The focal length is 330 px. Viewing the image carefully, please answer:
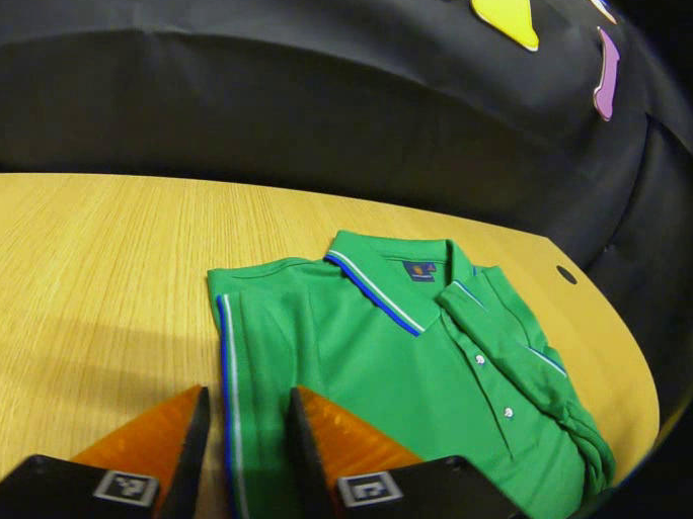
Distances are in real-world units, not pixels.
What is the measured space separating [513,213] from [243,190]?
1.543 feet

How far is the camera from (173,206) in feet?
0.78

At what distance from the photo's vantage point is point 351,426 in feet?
0.35

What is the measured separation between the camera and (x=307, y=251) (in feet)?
0.82

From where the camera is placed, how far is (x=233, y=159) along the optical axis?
30.8 cm

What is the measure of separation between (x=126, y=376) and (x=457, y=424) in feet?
0.61

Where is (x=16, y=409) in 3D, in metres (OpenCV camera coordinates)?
(-0.132, 0.076, 0.068)

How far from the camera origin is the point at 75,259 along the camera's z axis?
15.1 centimetres

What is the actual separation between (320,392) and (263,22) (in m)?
0.34

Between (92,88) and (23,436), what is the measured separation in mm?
322

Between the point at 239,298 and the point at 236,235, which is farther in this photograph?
the point at 236,235

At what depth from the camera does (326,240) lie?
0.896 feet

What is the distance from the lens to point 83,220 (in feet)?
0.60

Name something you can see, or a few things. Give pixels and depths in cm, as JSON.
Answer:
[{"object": "sleeve", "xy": [228, 422], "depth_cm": 11.6}]

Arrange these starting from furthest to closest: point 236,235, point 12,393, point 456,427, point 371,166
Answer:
point 371,166, point 236,235, point 456,427, point 12,393

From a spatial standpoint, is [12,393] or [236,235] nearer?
[12,393]

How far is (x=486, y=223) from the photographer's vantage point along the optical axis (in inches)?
20.60

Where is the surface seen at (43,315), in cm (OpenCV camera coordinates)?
(-15.5, 3.4, 11.2)
